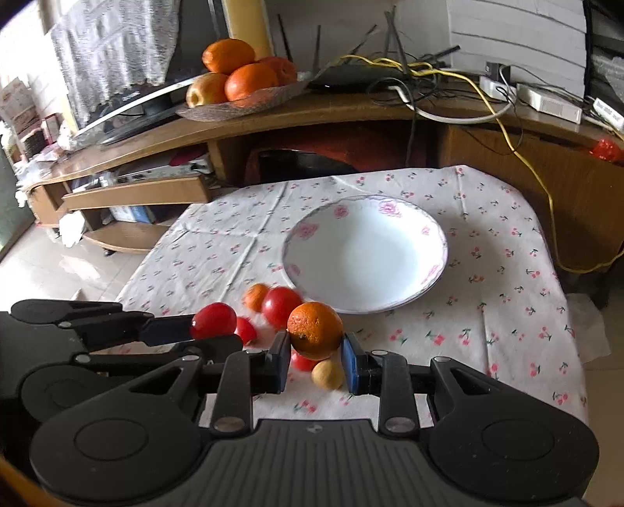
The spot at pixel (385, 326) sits 10.9 inches from the camera.
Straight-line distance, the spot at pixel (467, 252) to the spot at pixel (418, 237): 2.5 inches.
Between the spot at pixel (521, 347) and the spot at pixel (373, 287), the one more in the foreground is the spot at pixel (521, 347).
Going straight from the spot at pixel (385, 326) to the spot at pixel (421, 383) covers 7.7 inches.
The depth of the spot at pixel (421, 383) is 3.4 inches.
